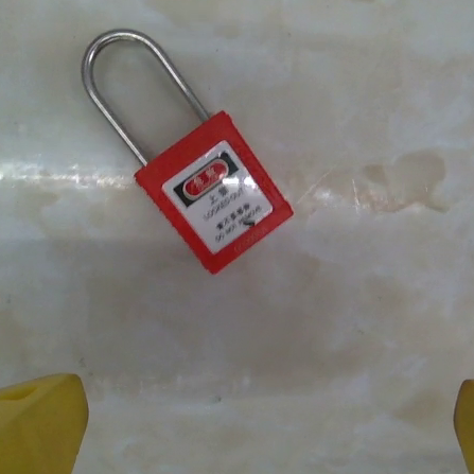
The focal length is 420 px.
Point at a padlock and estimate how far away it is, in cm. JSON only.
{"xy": [209, 183], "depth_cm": 14.4}
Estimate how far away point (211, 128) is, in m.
0.141
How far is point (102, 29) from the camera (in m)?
0.145
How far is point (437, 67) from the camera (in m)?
0.176
